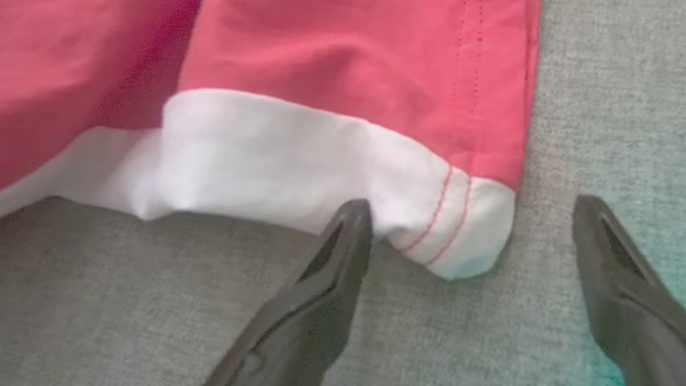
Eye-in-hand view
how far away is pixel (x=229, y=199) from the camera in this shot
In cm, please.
10.2
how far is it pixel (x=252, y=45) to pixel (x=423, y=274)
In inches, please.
2.4
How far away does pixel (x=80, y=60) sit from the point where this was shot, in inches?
4.9
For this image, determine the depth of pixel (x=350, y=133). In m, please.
0.104
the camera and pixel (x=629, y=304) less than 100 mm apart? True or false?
true
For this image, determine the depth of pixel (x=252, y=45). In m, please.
0.109
